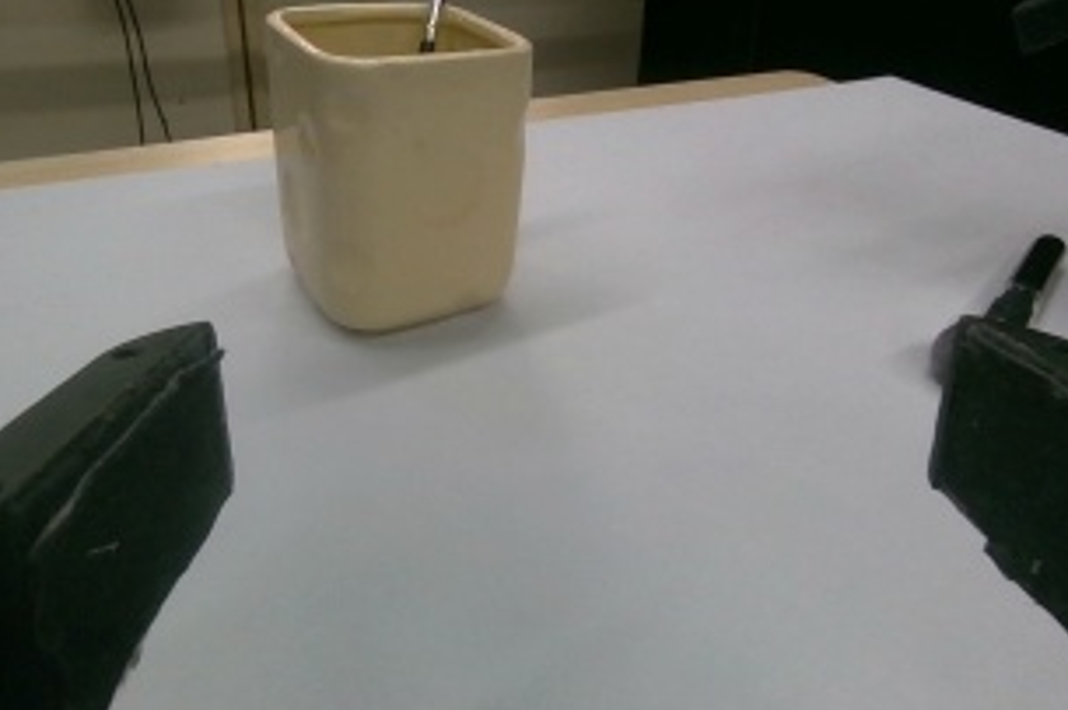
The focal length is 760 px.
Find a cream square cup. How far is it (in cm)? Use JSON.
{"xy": [397, 120], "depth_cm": 25.0}
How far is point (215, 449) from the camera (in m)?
0.090
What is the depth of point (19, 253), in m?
0.334
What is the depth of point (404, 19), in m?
0.315
